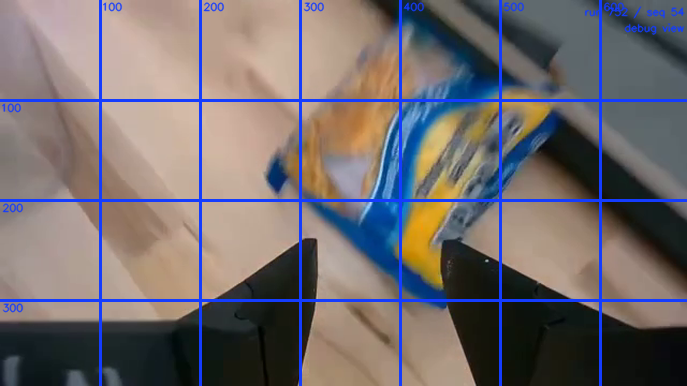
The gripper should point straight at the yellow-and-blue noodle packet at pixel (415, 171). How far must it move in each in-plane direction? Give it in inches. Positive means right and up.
[0.9, 0.1]
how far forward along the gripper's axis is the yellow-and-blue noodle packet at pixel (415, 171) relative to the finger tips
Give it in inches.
3.0
